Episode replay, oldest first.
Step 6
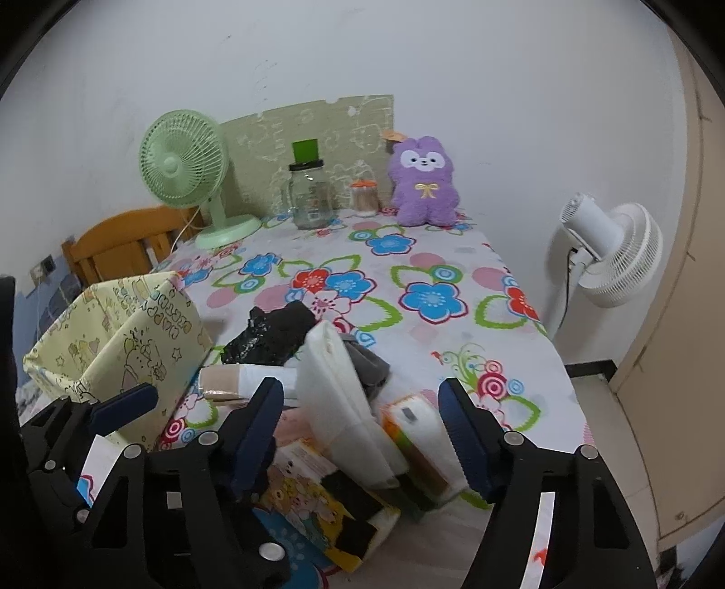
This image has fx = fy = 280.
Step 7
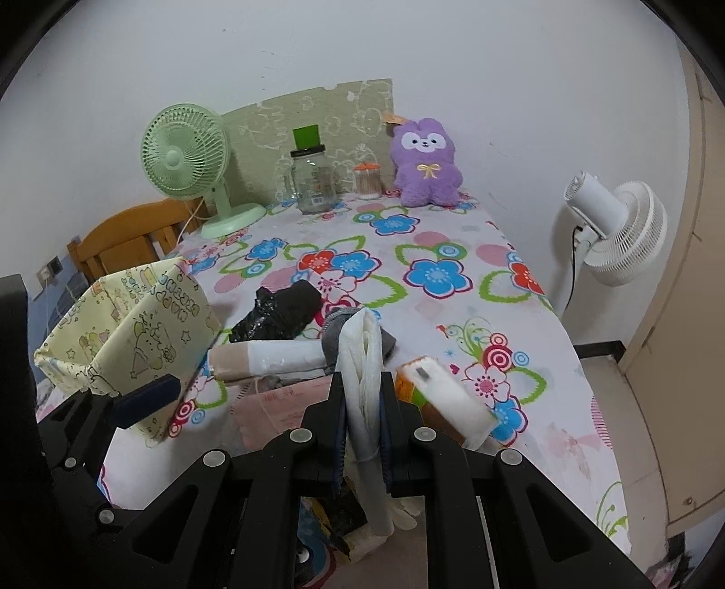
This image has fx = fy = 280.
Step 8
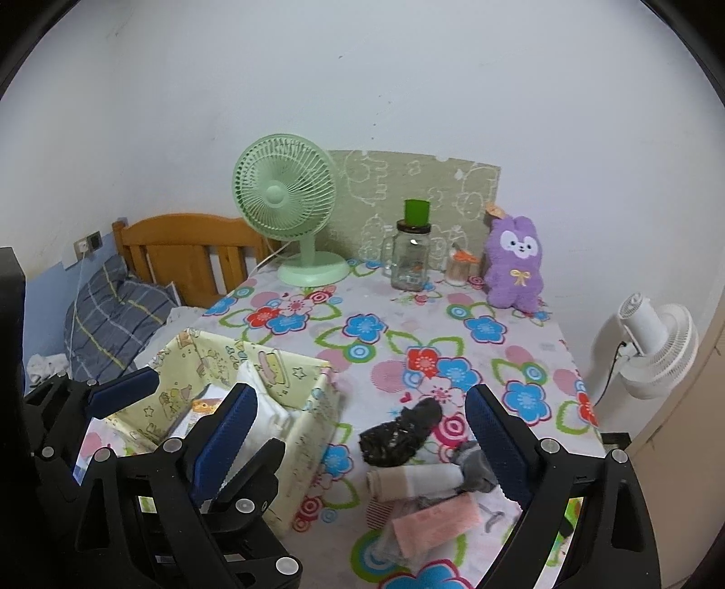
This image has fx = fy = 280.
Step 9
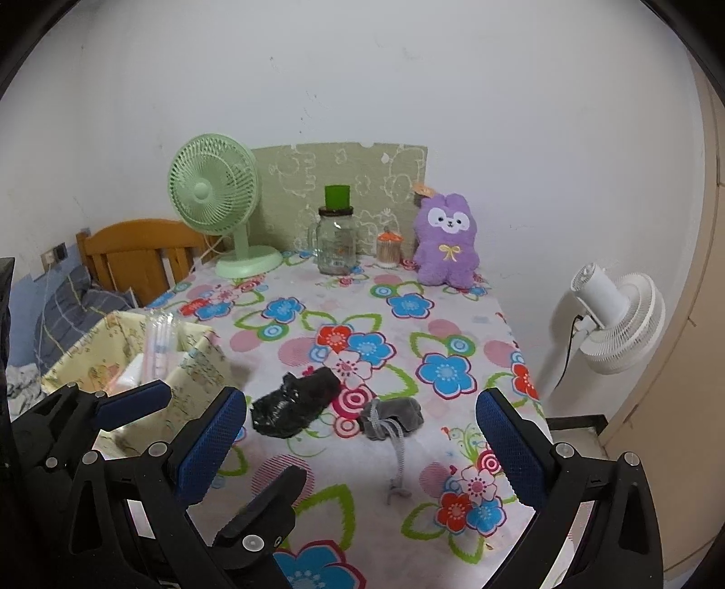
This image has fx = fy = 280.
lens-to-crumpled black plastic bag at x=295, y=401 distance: 26.1 cm
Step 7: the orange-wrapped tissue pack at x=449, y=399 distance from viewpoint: 12.0 cm
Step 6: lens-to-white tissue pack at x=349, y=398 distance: 12.5 cm
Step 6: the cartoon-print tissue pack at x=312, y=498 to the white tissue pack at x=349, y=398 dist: 6.0 cm
